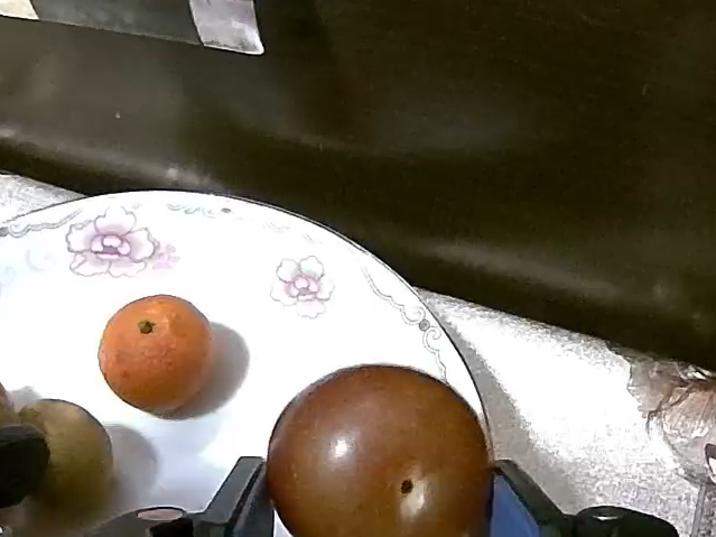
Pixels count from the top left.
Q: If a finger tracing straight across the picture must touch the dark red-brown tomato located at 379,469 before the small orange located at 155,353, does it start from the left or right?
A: Right
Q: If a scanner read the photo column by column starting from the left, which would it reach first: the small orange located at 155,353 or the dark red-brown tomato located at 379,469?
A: The small orange
